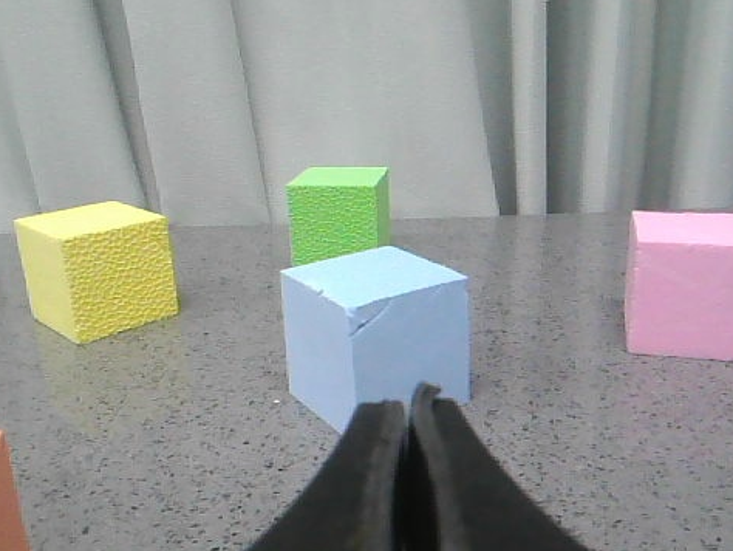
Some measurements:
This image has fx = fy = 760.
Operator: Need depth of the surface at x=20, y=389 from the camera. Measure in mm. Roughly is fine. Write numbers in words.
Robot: Three hundred seventy-four millimetres
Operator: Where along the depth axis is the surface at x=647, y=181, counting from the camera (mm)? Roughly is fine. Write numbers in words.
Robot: Six hundred eighty-two millimetres
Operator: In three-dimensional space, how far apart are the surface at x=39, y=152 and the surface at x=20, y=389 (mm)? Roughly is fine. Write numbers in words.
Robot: Three hundred seven millimetres
